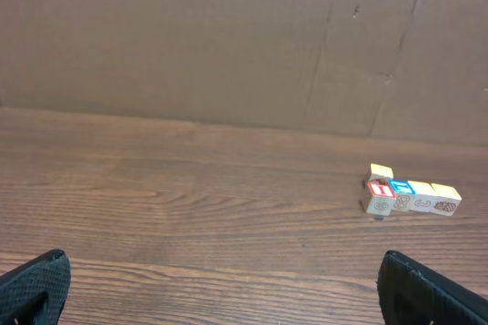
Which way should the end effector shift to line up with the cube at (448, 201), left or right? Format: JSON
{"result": "right"}
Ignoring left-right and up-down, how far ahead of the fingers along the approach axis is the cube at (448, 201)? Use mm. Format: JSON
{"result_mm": 260}
